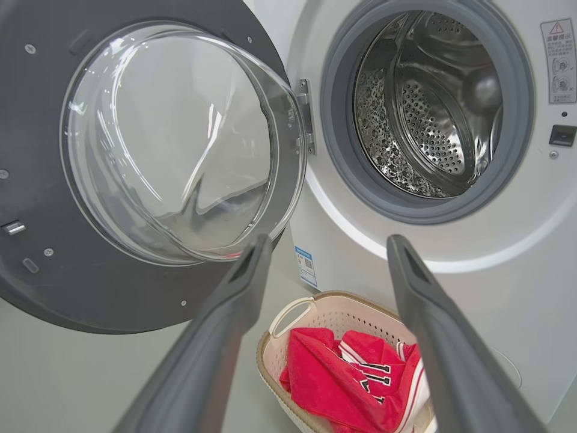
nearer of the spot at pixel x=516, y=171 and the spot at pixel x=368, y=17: The spot at pixel x=516, y=171.
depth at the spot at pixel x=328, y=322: 58.0 cm.
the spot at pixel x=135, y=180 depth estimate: 33.8 cm.
